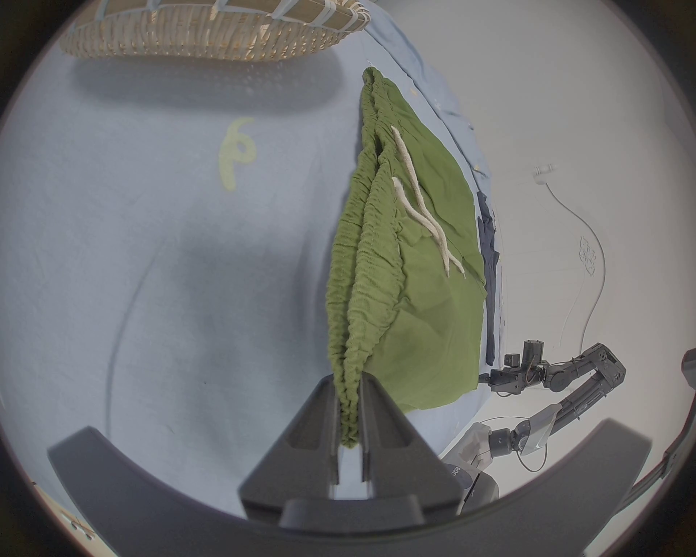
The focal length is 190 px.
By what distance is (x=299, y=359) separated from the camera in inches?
3.92

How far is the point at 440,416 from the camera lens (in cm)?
23.3

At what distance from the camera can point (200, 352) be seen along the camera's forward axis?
0.218 ft

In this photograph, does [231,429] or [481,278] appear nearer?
[231,429]

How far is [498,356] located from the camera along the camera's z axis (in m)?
0.75

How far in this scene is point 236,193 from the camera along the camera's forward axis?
8.4cm

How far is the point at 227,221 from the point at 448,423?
41.5cm

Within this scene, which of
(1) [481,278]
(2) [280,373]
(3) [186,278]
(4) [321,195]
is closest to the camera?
(3) [186,278]

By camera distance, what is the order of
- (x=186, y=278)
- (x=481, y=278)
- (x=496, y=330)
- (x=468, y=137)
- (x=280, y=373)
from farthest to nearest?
1. (x=496, y=330)
2. (x=468, y=137)
3. (x=481, y=278)
4. (x=280, y=373)
5. (x=186, y=278)

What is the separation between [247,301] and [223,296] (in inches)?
0.46

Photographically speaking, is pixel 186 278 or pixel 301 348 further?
pixel 301 348

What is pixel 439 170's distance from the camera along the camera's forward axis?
216 mm

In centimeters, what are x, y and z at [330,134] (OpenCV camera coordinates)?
(-1.4, -12.0, 13.2)

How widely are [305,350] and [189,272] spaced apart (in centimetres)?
7.2

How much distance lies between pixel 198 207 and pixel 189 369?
0.07 metres

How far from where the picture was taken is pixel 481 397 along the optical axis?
488 millimetres

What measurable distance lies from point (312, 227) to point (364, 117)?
0.488 feet

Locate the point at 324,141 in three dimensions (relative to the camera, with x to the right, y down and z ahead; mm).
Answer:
(-19, -108, 127)

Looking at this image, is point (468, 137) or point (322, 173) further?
point (468, 137)

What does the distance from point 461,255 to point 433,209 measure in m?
0.11

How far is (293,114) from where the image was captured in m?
0.11

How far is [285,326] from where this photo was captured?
97 millimetres

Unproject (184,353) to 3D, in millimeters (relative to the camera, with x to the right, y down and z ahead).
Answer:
(-71, 32, 61)
